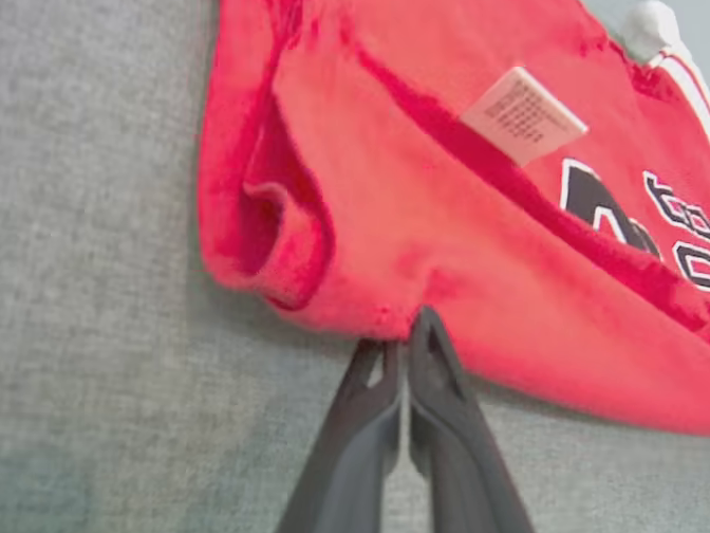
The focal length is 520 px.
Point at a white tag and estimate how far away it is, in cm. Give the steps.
Location: (518, 114)
Opposite edges: (500, 150), (551, 93)
Apparent span = sqrt((551 - 500)**2 + (150 - 93)**2) = 76 px
Physical span ~ 2.4 cm
Distance from the camera = focal length * physical span / apparent span = 520 * 2.4 / 76 = 16.4 cm
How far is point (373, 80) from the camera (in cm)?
15.4
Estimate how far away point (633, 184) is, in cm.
25.6
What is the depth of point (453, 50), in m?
0.187
